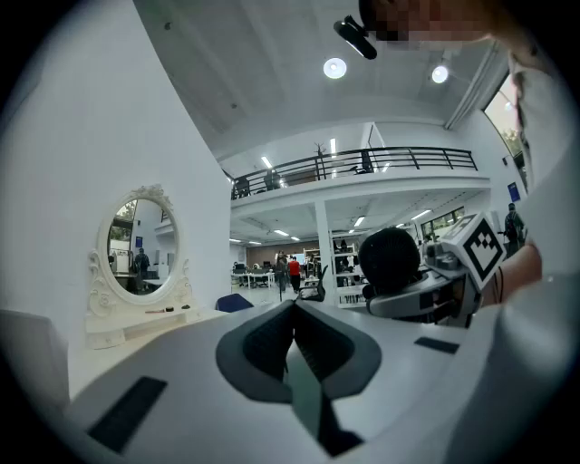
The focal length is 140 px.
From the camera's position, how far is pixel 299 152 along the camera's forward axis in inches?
174.23

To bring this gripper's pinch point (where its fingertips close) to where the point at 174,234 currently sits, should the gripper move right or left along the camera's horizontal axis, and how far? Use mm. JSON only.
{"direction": "left", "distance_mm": 788}

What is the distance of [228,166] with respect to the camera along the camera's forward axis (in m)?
4.830

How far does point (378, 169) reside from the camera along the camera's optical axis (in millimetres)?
2784

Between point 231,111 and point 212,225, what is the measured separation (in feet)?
12.795

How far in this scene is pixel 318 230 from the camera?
283.4 cm

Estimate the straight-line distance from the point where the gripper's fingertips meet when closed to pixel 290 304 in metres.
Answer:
0.013

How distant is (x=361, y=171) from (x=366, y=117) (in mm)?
1808

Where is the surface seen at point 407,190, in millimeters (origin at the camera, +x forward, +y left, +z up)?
(2414, -2556, 904)

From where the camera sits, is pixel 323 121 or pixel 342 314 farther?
pixel 323 121

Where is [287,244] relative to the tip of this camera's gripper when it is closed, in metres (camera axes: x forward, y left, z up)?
(6.349, 0.152, -0.534)

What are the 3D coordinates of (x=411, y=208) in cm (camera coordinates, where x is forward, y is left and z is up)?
(323.9, -355.8, 67.7)

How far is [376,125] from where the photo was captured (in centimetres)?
288.0

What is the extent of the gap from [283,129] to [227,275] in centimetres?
421.0

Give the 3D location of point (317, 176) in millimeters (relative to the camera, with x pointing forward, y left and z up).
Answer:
(3142, -647, 1344)

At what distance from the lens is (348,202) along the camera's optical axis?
10.279 ft

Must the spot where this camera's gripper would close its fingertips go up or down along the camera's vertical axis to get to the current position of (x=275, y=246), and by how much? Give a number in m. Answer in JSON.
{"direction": "down", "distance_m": 0.669}

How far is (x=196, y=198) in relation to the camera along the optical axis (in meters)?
0.954

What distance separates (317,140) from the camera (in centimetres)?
399.6

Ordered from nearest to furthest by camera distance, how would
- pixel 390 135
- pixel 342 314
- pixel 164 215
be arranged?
pixel 342 314 < pixel 164 215 < pixel 390 135

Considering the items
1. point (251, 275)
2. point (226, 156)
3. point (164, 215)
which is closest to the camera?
point (164, 215)

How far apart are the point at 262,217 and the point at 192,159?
310.0cm

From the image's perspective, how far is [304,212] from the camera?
3738 millimetres

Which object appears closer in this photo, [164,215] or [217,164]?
[164,215]

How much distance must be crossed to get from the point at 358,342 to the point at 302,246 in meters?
6.299

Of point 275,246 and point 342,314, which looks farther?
point 275,246

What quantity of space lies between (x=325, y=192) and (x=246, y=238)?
4056mm
